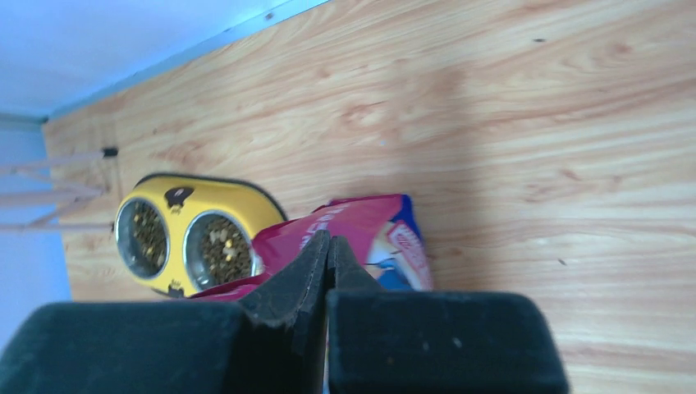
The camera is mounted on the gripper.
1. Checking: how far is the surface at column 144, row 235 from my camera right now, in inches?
23.7
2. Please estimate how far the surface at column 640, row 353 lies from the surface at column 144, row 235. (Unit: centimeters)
68.9
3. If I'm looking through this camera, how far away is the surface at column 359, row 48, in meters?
0.439
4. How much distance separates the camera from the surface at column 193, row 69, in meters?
0.564
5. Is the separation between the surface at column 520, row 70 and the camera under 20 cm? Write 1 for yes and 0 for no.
0
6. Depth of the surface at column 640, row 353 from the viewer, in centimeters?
33.9
